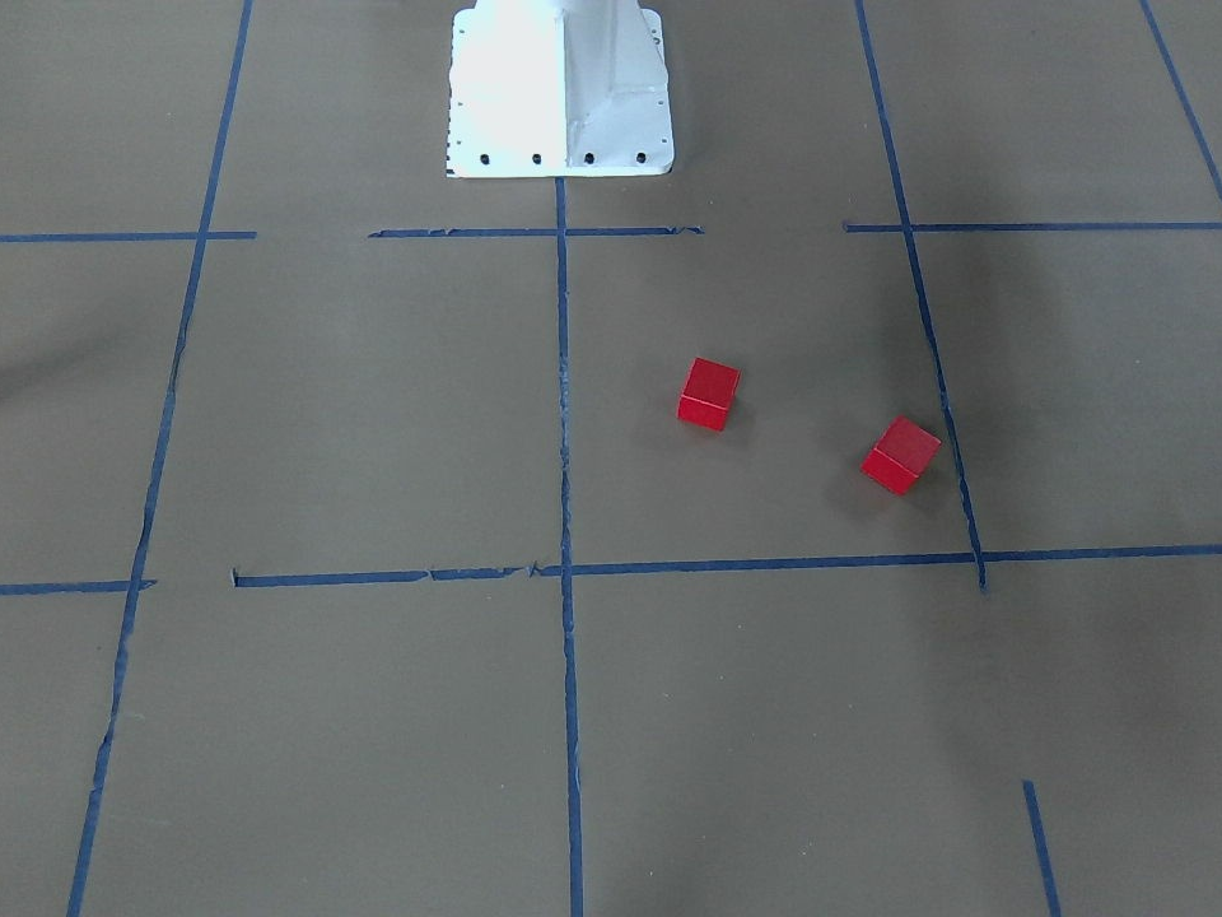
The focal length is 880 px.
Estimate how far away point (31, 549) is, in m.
0.821
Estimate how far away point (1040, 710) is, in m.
0.801
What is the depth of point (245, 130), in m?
1.037
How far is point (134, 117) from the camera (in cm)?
103.6
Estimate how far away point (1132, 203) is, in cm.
105.8
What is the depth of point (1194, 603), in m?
0.849
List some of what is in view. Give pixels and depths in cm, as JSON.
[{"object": "red block", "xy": [708, 395], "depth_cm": 86.2}, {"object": "white central pedestal column", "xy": [537, 87], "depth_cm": 100.2}]
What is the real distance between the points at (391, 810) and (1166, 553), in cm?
77.4
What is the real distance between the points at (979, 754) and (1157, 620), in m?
0.232
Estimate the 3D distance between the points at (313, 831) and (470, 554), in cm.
26.8
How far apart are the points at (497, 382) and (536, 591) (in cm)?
23.1
